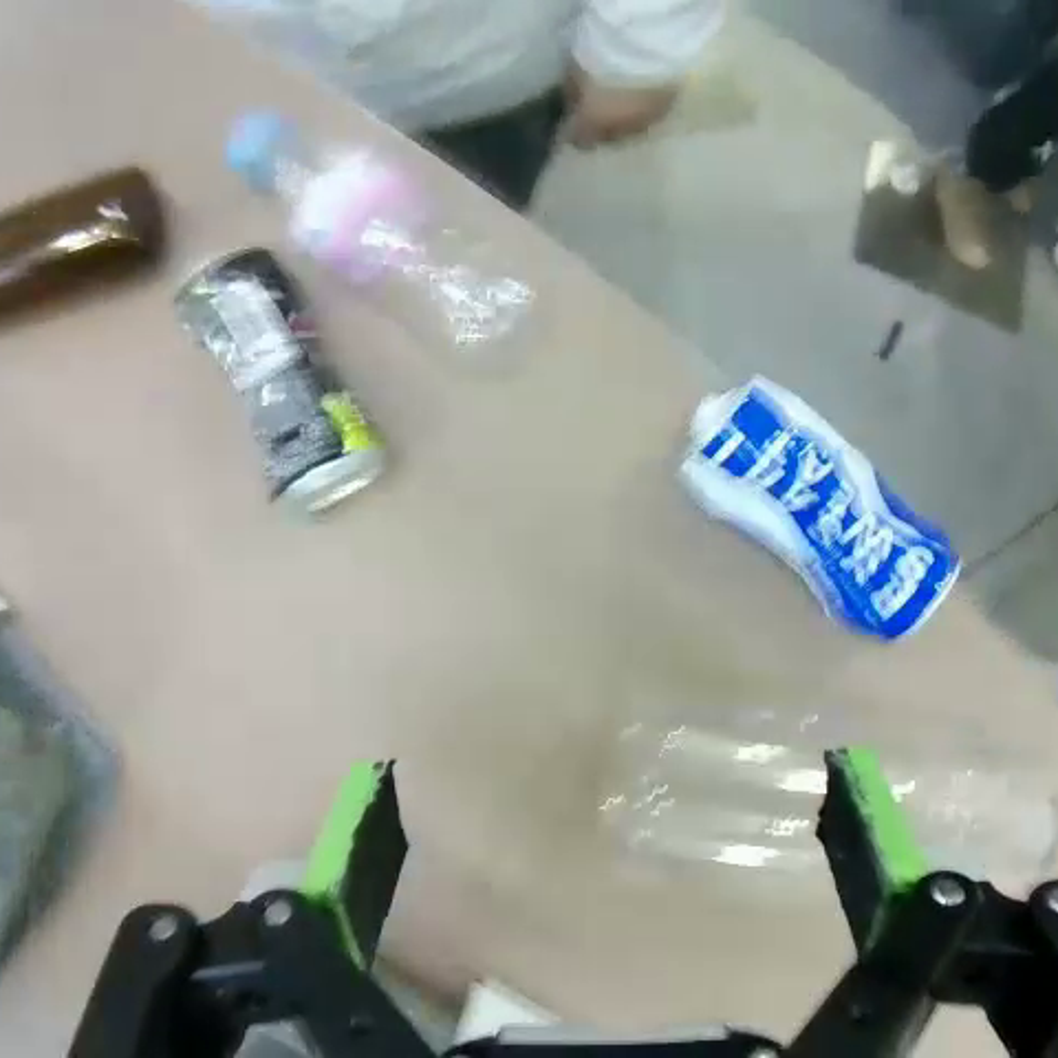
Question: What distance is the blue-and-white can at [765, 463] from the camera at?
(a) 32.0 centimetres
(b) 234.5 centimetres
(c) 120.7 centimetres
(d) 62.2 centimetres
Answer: a

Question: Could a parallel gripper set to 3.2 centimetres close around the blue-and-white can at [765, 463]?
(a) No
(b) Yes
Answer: a

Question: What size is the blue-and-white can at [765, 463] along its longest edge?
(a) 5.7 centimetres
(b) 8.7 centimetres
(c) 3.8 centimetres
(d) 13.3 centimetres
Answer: d

